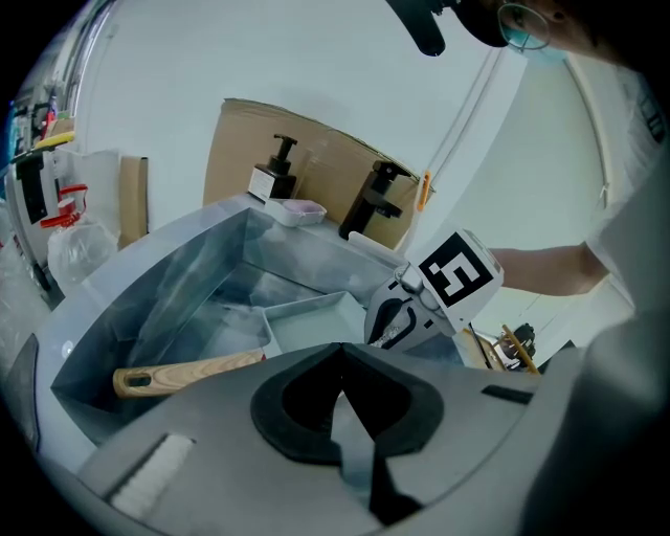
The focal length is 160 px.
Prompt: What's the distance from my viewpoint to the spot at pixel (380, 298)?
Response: Roughly 8.4 inches from the viewpoint.

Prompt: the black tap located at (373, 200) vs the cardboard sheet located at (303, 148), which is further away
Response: The cardboard sheet is further away.

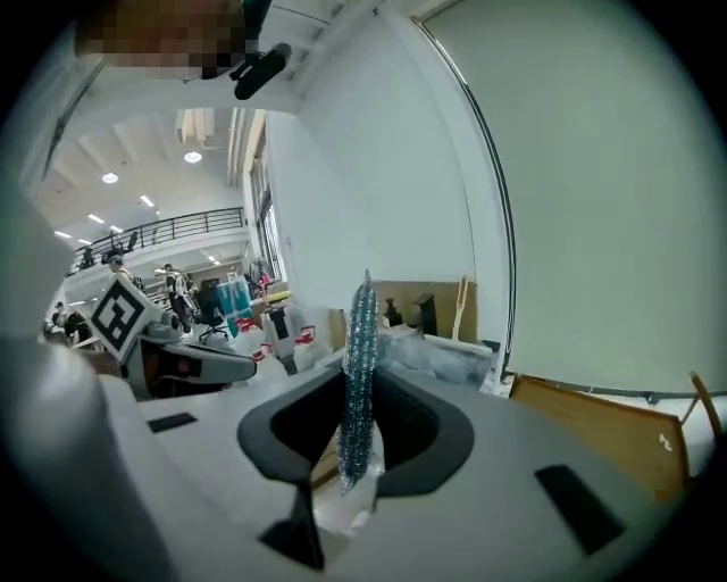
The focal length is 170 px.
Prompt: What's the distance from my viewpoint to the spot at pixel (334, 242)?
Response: Roughly 48.3 inches from the viewpoint.

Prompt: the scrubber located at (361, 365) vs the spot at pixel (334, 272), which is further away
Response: The spot at pixel (334, 272) is further away.

